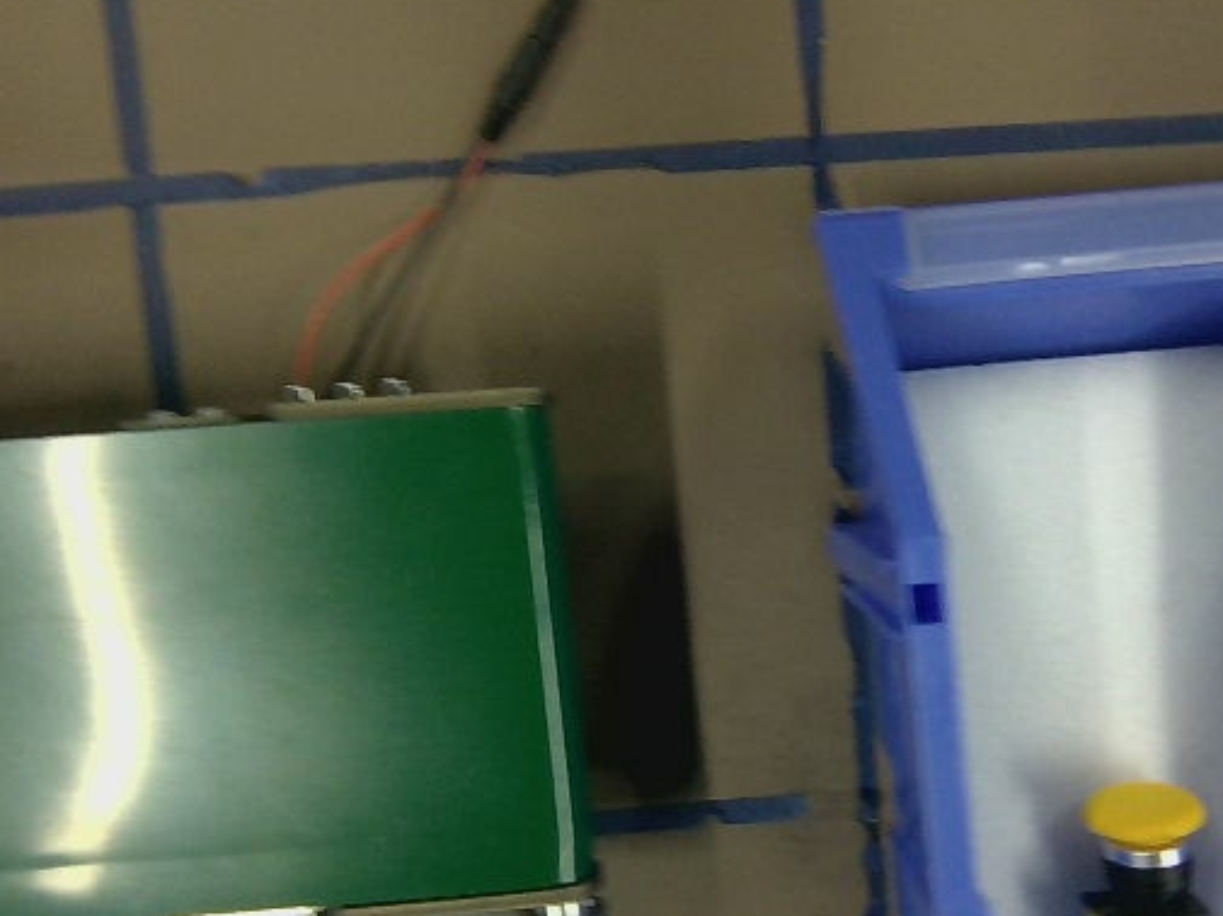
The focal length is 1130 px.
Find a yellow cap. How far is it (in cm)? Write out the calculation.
Pixel: (1144, 817)
Opposite edges: (1083, 817), (1204, 817)
Span in the image = 1204 - 1083 = 121 px
Physical span ≈ 3.9 cm
Depth = focal length * physical span / span in the image = 1130 * 3.9 / 121 = 36.4 cm
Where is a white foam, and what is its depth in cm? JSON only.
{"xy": [1156, 510], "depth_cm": 39.0}
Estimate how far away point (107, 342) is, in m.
0.398
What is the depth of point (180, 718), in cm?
34.6
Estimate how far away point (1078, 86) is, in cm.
40.2
